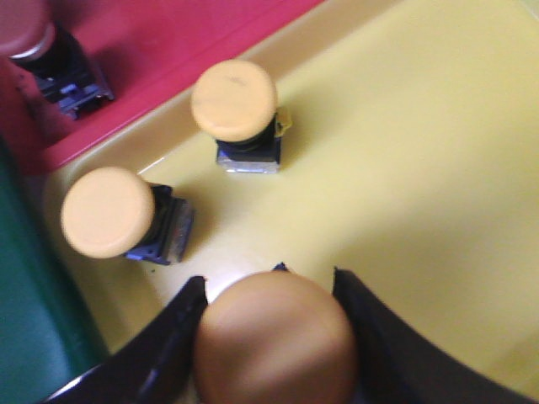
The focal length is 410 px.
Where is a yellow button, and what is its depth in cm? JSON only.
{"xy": [109, 206], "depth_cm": 17.3}
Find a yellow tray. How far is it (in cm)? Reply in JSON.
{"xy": [405, 185], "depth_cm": 24.1}
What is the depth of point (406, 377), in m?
0.066
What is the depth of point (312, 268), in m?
0.235
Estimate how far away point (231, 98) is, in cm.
18.0
